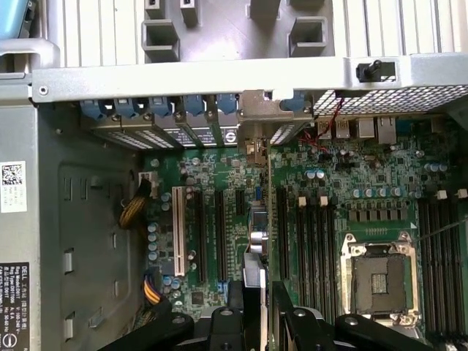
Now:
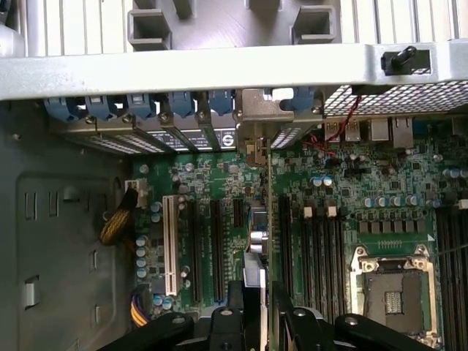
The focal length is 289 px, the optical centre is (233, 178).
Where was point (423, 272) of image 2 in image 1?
[405, 256]
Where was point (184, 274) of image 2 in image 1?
[191, 257]
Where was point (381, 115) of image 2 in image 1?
[367, 115]
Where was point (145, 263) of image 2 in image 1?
[156, 247]
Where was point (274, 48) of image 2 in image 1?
[269, 61]
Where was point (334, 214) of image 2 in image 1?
[326, 203]
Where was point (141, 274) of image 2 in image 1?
[152, 257]
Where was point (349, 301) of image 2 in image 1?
[339, 282]
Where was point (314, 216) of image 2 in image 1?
[308, 205]
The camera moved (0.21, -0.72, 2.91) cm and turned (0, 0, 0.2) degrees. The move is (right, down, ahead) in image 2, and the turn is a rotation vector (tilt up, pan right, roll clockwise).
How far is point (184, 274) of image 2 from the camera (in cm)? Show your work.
Match in image 1: (191, 257)
Lens distortion: small
Without the rotation = (191, 257) rotated by (0, 0, -0.2) degrees = (191, 257)
Shift in y = 257 - 274 = -17 px
Pixels from centre = 257 - 178 = 79 px
Depth = (focal length · move down - pixels from centre · move ahead) / shift = (289 · (-0.72) - 79 · 2.91) / (-17) = (-208.08 - 229.89) / (-17) = -437.97 / (-17) = 25.8 cm
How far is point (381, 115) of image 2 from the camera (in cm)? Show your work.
Match in image 1: (367, 115)
Lens distortion: small
Without the rotation = (367, 115) rotated by (0, 0, -0.2) degrees = (367, 115)
Shift in x = 367 - 381 = -14 px
Pixels from centre = 367 - 233 = 134 px
Depth = (focal length · move right - pixels from centre · move ahead) / shift = (289 · 0.21 - 134 · 2.91) / (-14) = (60.69 - 389.94) / (-14) = -329.25 / (-14) = 23.5 cm
